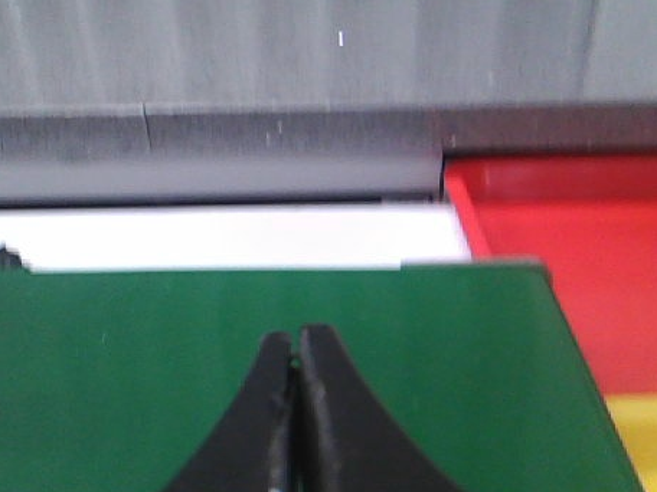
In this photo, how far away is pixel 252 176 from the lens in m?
0.558

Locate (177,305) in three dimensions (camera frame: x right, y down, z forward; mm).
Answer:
(-76, 30, 360)

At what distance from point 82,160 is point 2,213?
8.9 centimetres

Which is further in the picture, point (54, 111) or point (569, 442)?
point (54, 111)

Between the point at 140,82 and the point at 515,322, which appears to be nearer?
the point at 515,322

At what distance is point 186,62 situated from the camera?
587 mm

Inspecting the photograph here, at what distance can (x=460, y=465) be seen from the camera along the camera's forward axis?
0.930 ft

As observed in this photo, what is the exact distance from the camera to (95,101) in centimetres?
52.1

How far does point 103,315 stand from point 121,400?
60mm

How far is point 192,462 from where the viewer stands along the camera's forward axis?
0.078 metres

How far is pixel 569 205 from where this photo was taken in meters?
0.567

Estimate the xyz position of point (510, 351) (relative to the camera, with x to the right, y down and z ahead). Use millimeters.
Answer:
(83, 48, 334)

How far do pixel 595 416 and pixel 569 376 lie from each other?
2.2 centimetres

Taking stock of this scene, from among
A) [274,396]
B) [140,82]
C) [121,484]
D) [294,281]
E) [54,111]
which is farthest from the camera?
[140,82]

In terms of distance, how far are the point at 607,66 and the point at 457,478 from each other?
408 mm

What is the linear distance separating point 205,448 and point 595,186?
0.533 m

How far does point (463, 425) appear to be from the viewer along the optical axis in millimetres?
300

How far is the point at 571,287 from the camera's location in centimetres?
48.8

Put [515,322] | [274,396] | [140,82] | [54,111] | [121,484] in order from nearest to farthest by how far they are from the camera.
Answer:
1. [274,396]
2. [121,484]
3. [515,322]
4. [54,111]
5. [140,82]

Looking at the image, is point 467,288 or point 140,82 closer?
point 467,288

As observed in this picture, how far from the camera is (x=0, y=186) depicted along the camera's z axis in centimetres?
55.7

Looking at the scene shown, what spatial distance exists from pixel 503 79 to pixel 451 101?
0.061 meters

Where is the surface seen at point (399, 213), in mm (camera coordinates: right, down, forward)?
(56, -26, 563)
